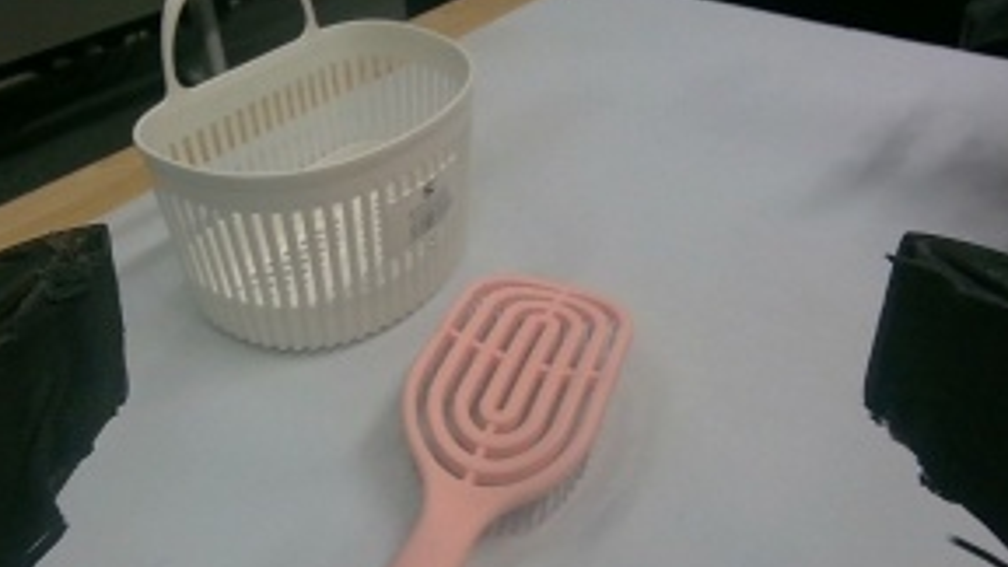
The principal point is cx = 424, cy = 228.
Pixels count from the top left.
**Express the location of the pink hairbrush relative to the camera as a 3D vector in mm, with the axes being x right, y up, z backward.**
(34, -57, -293)

